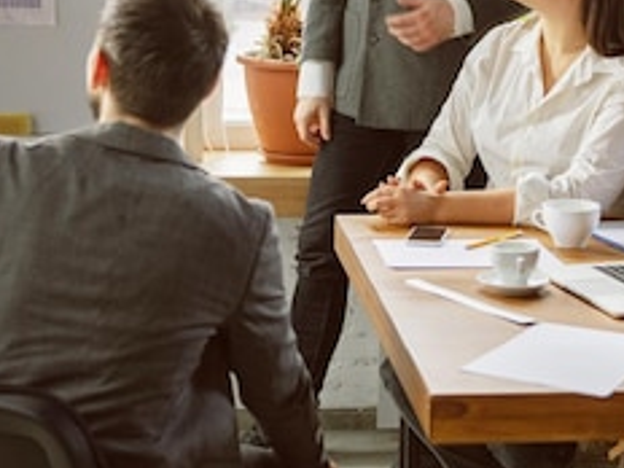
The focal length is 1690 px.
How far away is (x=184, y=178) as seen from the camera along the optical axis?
6.63ft

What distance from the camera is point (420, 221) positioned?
9.69 ft

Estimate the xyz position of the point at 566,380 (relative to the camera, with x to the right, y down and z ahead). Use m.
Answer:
(0.32, 0.18, 2.12)

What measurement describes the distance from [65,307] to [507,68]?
57.7 inches

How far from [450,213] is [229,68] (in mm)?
1630

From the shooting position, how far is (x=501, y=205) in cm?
295

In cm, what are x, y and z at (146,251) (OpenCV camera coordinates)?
(-19, 2, 199)

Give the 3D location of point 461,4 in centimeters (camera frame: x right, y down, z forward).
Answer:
(31, -48, 350)

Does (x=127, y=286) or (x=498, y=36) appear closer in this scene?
(x=127, y=286)

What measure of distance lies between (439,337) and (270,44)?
1.84 metres

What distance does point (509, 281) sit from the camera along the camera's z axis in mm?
2487

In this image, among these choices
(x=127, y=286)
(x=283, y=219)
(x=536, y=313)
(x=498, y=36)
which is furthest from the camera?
(x=283, y=219)

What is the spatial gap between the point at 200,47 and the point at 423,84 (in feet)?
5.06

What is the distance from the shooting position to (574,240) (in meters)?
2.76

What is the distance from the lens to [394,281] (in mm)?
2582

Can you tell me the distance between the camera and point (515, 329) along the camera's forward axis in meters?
2.35

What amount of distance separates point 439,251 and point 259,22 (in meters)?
1.65

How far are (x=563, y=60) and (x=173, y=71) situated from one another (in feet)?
4.14

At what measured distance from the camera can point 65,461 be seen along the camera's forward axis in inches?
74.1

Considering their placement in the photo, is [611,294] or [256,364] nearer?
[256,364]

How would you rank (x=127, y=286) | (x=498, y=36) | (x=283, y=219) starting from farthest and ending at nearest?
(x=283, y=219) → (x=498, y=36) → (x=127, y=286)

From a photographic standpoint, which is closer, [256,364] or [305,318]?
[256,364]

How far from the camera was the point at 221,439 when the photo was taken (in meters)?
2.09
